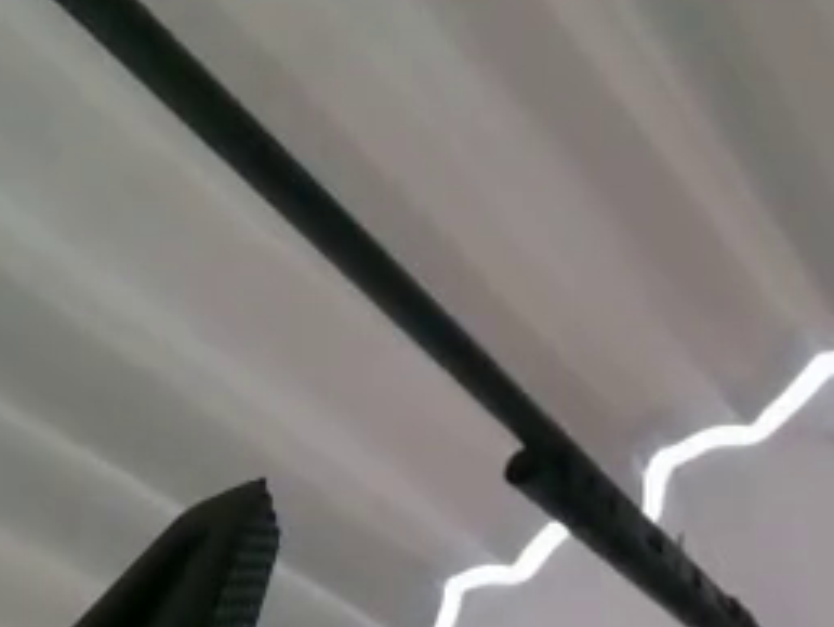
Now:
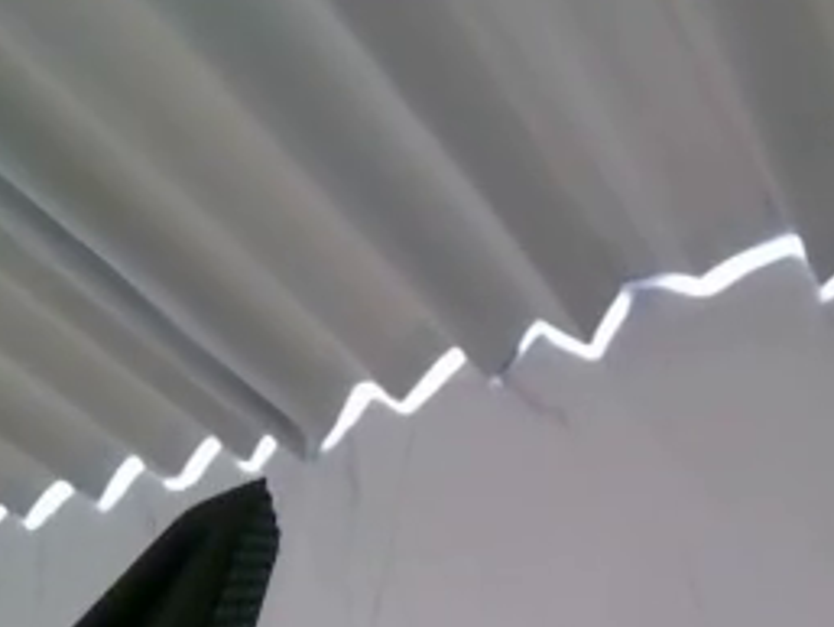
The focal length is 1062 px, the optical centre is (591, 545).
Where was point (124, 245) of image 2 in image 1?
out of view
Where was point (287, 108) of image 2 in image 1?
[77, 531]
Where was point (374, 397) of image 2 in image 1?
out of view
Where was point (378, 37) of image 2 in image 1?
[141, 451]
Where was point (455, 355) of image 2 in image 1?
out of view
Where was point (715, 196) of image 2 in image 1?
[497, 487]
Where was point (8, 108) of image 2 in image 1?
out of view
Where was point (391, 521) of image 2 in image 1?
out of view
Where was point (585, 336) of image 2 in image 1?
out of view
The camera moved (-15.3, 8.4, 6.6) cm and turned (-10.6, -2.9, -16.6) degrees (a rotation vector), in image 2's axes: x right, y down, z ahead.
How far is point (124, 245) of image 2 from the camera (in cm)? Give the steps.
Same point in image 1: out of view, so can't triangulate
Estimated depth ≈ 141.6 cm
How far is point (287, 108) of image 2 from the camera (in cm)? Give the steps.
Same point in image 1: (77, 531)
Lens distortion: small
With the camera's turn undone = (77, 531) rotated by (10.6, 2.9, 16.6) degrees = (180, 195)
Shift in x = 180 - 287 = -107 px
Pixels from centre = 180 - 591 = -411 px
Depth = (focal length * move right - pixels from centre * move ahead) / shift = (1062 * (-15.3) - (-411) * 6.6) / (-107) = (-16248.6 - (-2712.6)) / (-107) = -13536 / (-107) = 126.5 cm
